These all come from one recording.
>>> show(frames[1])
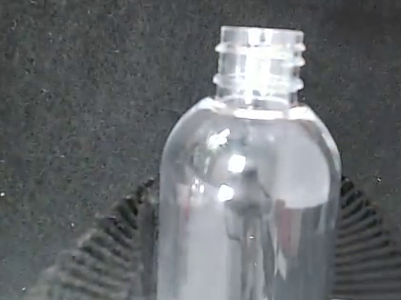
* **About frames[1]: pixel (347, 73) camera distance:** 18cm
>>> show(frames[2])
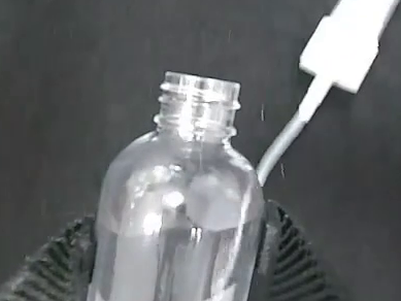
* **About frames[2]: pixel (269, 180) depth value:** 20cm
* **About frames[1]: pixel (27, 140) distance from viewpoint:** 17cm
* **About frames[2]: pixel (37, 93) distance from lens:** 19cm
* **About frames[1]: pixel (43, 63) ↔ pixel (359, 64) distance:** 13cm
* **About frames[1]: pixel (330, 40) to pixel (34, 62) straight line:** 12cm
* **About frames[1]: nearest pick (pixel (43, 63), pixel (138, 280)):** Pixel (138, 280)
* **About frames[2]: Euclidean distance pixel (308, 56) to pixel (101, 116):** 9cm
